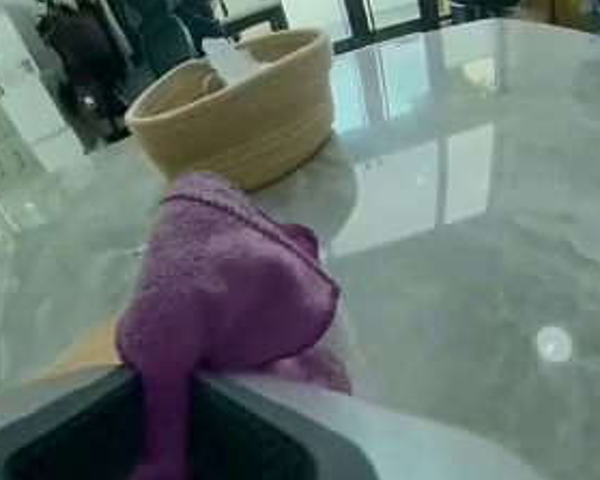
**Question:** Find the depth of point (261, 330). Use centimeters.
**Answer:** 10.7

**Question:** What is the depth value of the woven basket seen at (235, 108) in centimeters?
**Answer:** 22.4

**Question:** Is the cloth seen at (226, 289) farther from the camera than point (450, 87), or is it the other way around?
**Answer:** point (450, 87)

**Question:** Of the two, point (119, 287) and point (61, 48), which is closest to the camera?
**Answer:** point (119, 287)

